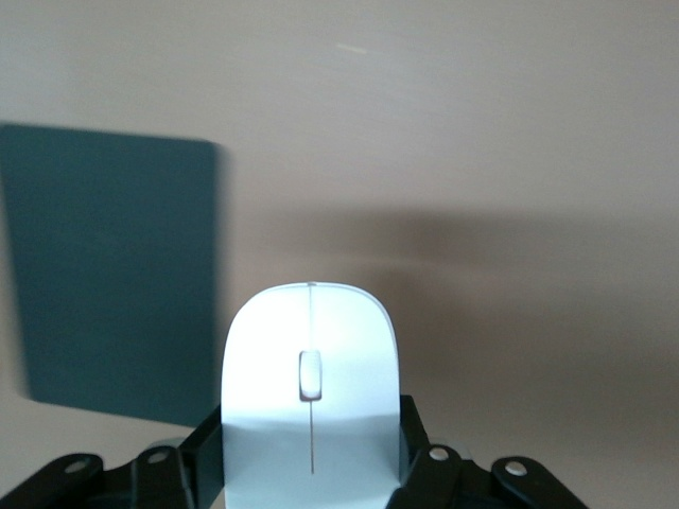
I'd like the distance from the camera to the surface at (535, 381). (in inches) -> 10.3 inches
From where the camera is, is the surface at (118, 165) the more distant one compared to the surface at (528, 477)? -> Yes
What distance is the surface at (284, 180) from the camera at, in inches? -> 9.8 inches
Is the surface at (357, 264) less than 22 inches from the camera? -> Yes
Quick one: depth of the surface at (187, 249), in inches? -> 10.5 inches
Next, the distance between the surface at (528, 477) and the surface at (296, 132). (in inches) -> 8.0 inches
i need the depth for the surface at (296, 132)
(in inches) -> 9.4 inches
